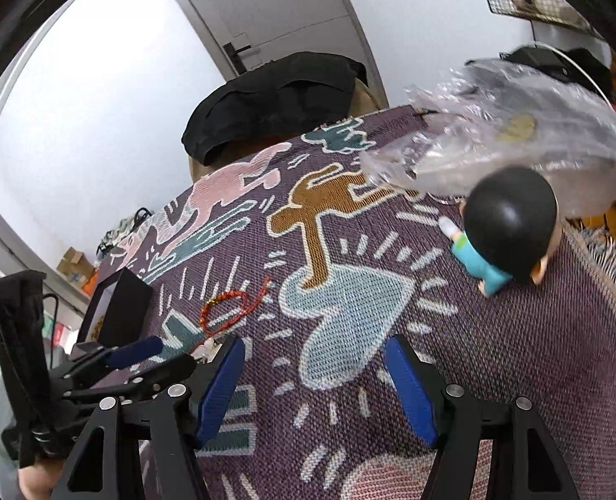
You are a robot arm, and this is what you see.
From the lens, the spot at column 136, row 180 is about 1.551 m away.
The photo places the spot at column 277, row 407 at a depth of 0.157 m.
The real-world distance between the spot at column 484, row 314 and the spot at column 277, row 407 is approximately 0.159 m.
